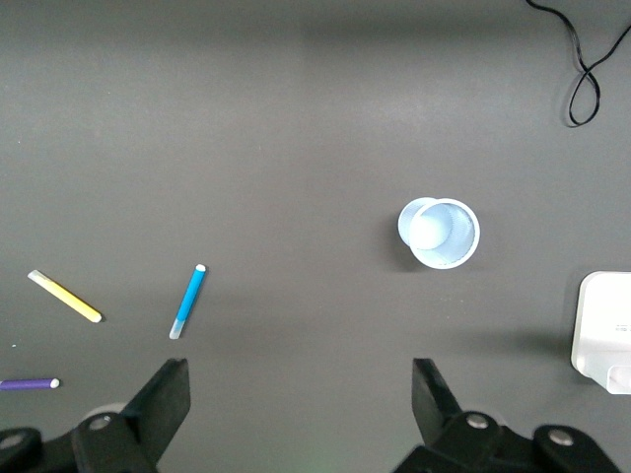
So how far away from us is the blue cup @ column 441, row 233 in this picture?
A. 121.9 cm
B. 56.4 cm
B
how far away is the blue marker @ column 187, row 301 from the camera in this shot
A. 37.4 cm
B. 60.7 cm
B
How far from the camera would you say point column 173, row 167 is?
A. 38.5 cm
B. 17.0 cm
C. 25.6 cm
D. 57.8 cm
D
